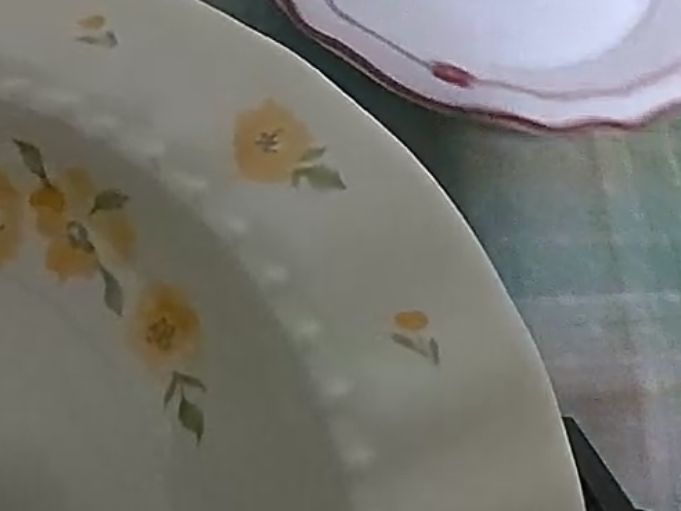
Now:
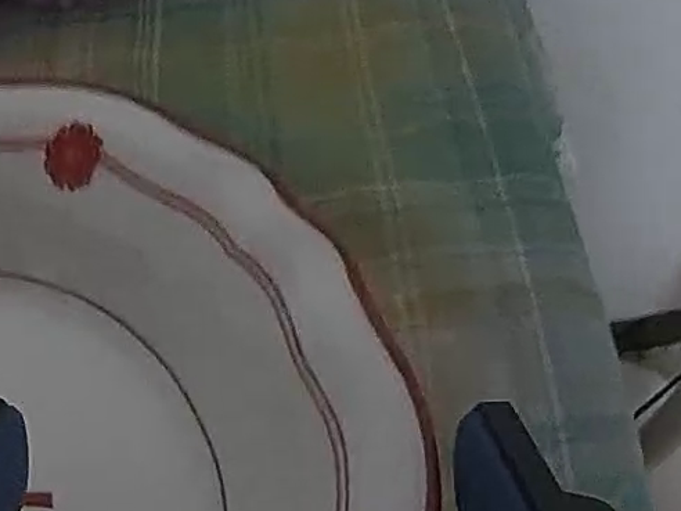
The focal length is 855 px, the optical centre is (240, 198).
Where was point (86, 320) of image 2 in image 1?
out of view
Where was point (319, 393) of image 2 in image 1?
out of view
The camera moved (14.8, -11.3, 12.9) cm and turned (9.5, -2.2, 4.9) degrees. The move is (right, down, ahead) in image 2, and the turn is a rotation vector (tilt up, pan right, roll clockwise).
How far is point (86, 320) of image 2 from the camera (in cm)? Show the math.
In image 1: out of view, so can't triangulate
Estimated depth ≈ 16.3 cm
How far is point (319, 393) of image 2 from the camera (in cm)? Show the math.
In image 1: out of view, so can't triangulate
Estimated depth ≈ 13.0 cm
